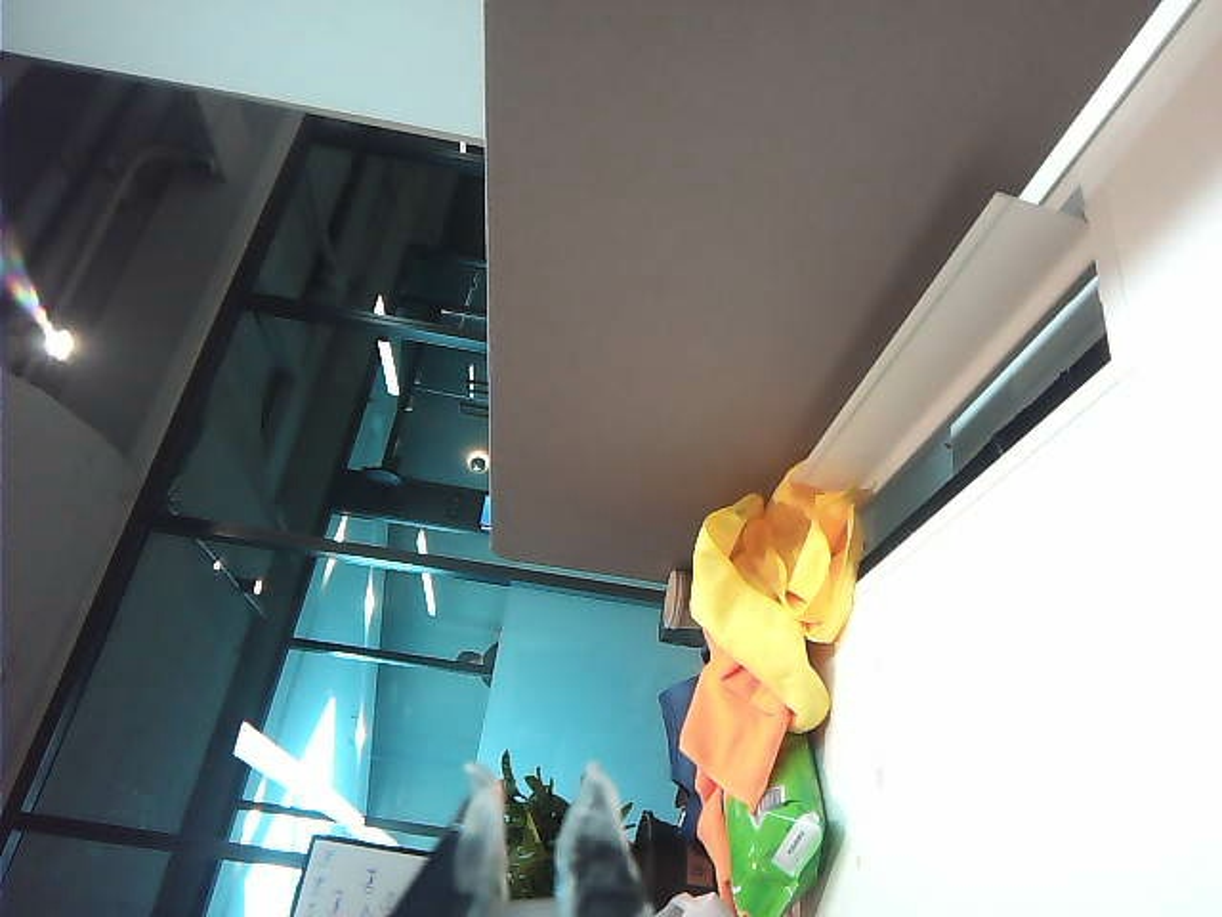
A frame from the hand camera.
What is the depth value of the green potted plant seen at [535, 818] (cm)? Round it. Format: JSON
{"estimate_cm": 88}
